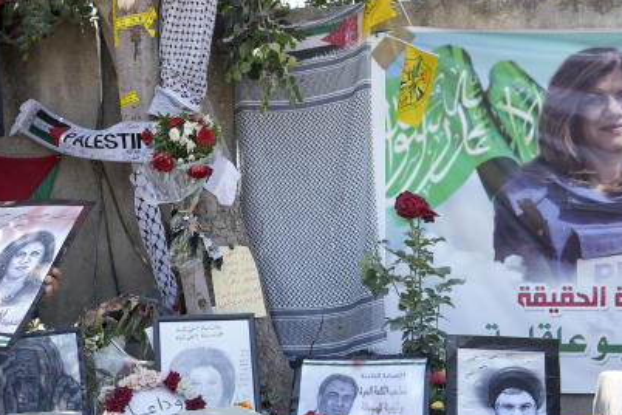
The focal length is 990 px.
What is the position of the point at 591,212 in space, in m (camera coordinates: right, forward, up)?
(1.37, 5.23, -0.04)

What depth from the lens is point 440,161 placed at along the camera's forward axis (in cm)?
529

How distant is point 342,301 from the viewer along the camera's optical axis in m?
5.26

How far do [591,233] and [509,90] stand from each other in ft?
2.70

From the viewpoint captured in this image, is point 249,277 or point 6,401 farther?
point 249,277

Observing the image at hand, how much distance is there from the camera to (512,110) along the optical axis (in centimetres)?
530

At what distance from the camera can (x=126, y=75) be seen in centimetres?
490

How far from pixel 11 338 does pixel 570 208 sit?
3.42 m

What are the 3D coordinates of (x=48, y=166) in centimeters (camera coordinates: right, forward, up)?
(-145, 536, 23)

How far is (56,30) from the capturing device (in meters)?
5.46

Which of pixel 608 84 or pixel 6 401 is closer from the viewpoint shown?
pixel 6 401

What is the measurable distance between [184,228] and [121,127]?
0.63m

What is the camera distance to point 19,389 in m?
4.02

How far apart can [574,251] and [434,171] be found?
79 cm

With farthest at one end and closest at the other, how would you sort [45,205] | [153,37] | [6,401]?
1. [153,37]
2. [6,401]
3. [45,205]

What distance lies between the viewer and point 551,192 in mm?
5258

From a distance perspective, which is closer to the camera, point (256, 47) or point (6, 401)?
point (6, 401)

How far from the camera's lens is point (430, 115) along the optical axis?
17.4ft

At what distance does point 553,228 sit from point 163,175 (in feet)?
6.48

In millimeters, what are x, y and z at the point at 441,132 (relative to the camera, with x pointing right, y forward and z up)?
(650, 5293, 376)

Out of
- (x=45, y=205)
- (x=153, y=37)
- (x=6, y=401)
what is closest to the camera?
(x=45, y=205)

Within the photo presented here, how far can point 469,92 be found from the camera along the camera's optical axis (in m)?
5.32

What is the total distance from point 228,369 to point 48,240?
166cm
